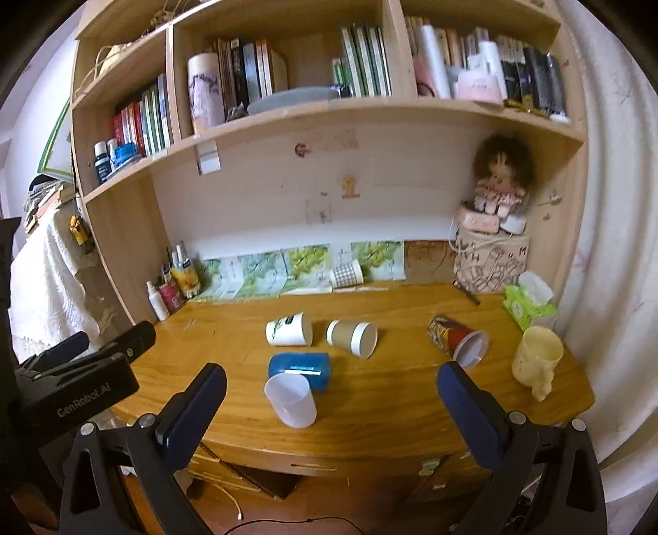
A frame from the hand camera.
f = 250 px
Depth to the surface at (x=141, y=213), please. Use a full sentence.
The picture puts the surface at (x=141, y=213) at a depth of 60.7 cm.
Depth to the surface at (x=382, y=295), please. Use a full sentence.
The picture puts the surface at (x=382, y=295) at a depth of 65.8 cm.
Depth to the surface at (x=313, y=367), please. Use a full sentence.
The picture puts the surface at (x=313, y=367) at a depth of 40.6 cm.
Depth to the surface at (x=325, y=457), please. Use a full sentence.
The picture puts the surface at (x=325, y=457) at a depth of 32.1 cm.
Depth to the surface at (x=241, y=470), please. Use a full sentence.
The picture puts the surface at (x=241, y=470) at a depth of 53.2 cm.
